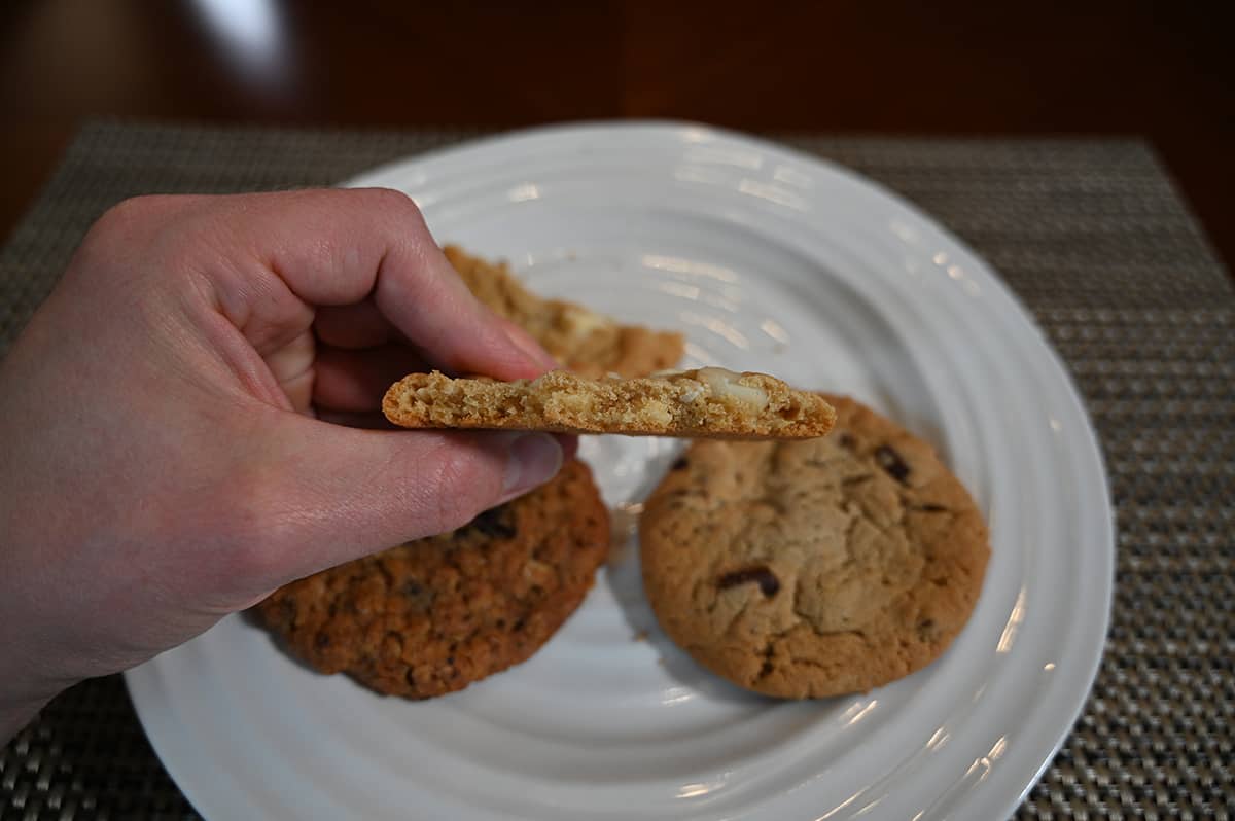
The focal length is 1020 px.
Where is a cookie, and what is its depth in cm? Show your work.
Location: (615, 405)
Edges: (385, 401), (830, 408)
Size in pixels = √((830 − 385)² + (408 − 401)²) = 445 px
Physical size ≈ 8.1 cm
Distance from the camera = focal length × physical size ÷ size in pixels = 1020 × 8.1 ÷ 445 = 18.6 cm
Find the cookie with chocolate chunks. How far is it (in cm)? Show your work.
Location: (452, 595)
Edges: (296, 654), (607, 533)
Size in pixels = √((607 − 296)² + (654 − 533)²) = 334 px
Physical size ≈ 7.8 cm
Distance from the camera = focal length × physical size ÷ size in pixels = 1020 × 7.8 ÷ 334 = 23.8 cm
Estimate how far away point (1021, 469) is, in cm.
26.1
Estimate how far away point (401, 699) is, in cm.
23.2
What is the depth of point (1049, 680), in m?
0.227
